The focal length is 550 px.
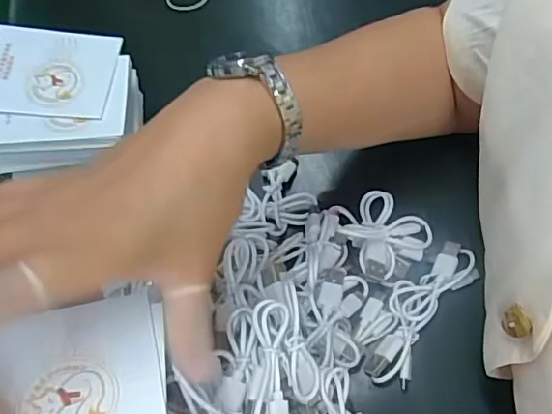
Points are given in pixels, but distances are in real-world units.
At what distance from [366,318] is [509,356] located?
102 millimetres

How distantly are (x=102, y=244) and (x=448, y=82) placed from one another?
0.771ft

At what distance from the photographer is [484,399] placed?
33.1 centimetres

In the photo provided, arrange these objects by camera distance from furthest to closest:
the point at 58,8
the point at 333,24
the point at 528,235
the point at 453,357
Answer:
the point at 58,8 > the point at 333,24 > the point at 453,357 > the point at 528,235

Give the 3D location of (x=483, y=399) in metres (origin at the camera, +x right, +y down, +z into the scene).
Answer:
(0.131, 0.122, 0.331)

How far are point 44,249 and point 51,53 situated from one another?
0.803 ft

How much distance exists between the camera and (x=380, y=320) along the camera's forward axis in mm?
352

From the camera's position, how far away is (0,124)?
0.404 m

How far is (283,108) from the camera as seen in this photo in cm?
26.7

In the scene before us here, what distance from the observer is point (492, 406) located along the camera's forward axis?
32.9cm

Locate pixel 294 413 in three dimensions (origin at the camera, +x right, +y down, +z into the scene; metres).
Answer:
(0.011, 0.113, 0.301)

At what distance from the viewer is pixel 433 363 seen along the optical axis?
0.343m

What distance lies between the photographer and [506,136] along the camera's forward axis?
0.286 meters

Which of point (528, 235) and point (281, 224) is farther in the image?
point (281, 224)

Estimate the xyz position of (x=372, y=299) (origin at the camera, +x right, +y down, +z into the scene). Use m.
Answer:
(0.065, 0.061, 0.359)

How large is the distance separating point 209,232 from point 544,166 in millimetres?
164

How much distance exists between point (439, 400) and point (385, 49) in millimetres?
219

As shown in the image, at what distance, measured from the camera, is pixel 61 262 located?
0.222 meters

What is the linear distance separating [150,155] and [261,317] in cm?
10.7

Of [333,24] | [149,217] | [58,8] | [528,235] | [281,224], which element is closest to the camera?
[149,217]

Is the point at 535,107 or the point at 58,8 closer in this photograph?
the point at 535,107

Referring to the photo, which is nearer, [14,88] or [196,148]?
[196,148]

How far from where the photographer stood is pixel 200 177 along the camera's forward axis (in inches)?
9.52
